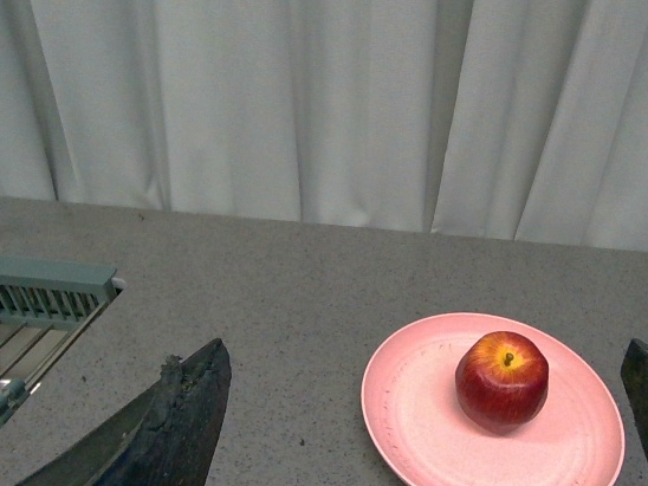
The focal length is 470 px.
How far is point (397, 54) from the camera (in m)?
0.593
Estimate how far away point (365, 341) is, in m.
0.516
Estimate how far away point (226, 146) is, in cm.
68.6
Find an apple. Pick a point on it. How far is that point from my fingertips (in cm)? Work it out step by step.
Where the fingertips would meet: pixel (424, 354), depth ≈ 10.2 cm
Apple: pixel (503, 373), depth ≈ 38.3 cm
Forward = object depth - fingertip depth = 38.3 - 10.2 = 28.1 cm
Right of the fingertips ≈ 9.2 cm
Down from the fingertips ≈ 6.6 cm
Distance = √(forward² + right² + down²) = √(28.1² + 9.2² + 6.6²) = 30.3 cm
